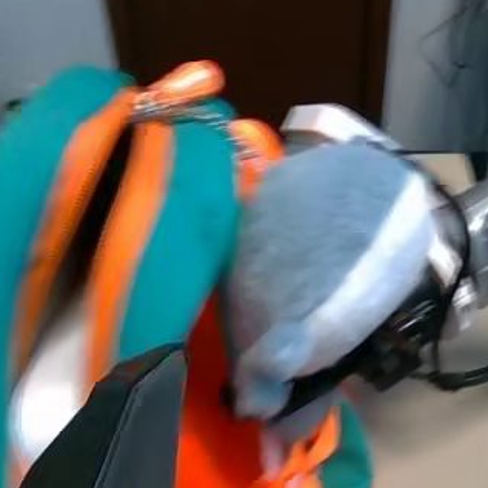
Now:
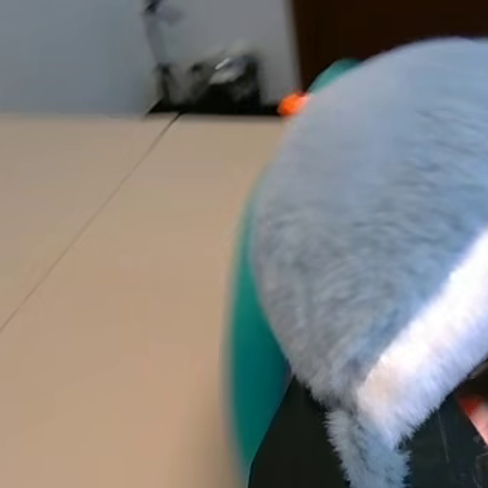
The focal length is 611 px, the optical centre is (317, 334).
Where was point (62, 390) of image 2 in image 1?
out of view
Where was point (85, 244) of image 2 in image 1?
out of view
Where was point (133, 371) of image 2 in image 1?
out of view
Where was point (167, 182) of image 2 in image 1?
out of view
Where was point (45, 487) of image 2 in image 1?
out of view
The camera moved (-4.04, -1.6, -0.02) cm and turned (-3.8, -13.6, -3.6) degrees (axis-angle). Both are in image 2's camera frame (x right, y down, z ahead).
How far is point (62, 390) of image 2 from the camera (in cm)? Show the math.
Same point in image 1: out of view, so can't triangulate
Estimated depth ≈ 45.2 cm
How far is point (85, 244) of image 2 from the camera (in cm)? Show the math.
Same point in image 1: out of view, so can't triangulate
Estimated depth ≈ 58.5 cm
